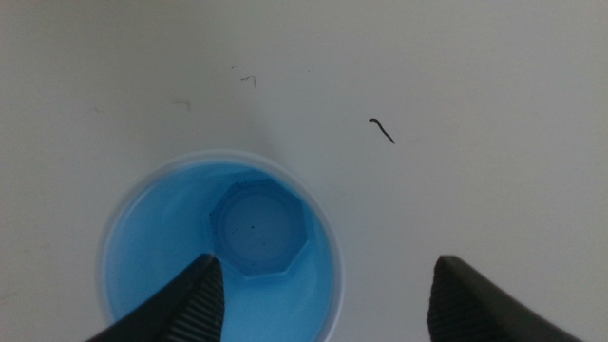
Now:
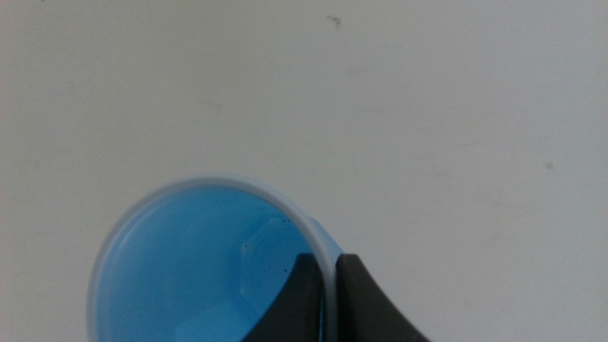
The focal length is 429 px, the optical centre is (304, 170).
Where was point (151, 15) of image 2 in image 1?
out of view
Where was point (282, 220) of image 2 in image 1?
moved
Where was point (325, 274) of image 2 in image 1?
on the gripper
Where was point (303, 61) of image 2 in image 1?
out of view
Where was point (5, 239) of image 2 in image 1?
out of view
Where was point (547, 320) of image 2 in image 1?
out of view
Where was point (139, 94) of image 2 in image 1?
out of view
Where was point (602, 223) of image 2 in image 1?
out of view
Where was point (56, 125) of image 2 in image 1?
out of view
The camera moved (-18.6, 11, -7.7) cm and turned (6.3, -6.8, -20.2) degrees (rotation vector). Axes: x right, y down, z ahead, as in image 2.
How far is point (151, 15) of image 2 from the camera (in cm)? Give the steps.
Same point in image 1: out of view, so can't triangulate
Estimated depth ~ 30.7 cm
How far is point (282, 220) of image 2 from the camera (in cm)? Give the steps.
Same point in image 1: it moved, so can't triangulate
Estimated depth ~ 21.3 cm
